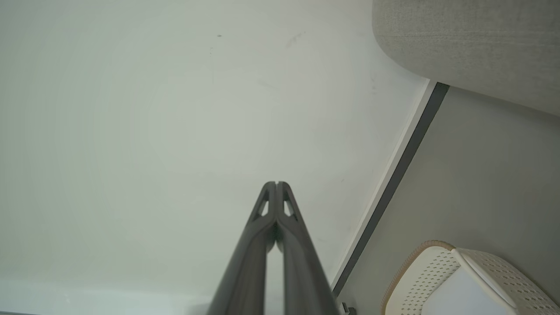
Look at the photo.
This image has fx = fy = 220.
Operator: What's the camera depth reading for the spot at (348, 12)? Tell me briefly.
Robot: Estimated at 0.456 m.
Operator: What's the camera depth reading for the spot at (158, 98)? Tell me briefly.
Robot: Estimated at 0.523 m.
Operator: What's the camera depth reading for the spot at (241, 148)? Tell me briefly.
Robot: Estimated at 0.610 m.
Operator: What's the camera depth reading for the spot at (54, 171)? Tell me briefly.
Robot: Estimated at 0.591 m.
